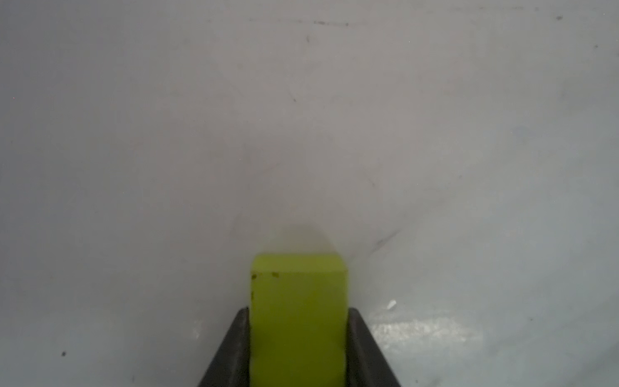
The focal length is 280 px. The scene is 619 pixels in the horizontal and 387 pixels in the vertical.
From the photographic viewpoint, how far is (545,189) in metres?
0.101

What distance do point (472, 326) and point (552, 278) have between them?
0.106 feet

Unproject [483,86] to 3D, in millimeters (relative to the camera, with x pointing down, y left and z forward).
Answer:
(-34, -59, 95)

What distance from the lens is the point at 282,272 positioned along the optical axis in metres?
0.086

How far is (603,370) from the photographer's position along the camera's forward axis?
0.363ft

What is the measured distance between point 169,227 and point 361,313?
73 mm

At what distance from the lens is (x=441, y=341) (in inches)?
4.20

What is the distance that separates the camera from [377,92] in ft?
0.307

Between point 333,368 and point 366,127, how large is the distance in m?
0.071

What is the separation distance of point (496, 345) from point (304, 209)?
8.2 cm

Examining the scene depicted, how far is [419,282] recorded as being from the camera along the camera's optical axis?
0.104m

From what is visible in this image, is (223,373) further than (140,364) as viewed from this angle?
No

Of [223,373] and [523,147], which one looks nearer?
[223,373]

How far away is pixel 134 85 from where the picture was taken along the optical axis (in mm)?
89

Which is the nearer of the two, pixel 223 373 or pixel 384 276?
pixel 223 373

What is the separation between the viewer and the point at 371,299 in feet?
0.341

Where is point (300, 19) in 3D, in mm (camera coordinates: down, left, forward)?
(-55, 3, 89)

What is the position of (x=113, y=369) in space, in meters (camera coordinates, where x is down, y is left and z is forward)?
(0.057, 0.069, 0.102)

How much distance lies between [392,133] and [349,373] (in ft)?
0.234

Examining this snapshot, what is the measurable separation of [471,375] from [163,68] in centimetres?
14.7

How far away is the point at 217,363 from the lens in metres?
0.074
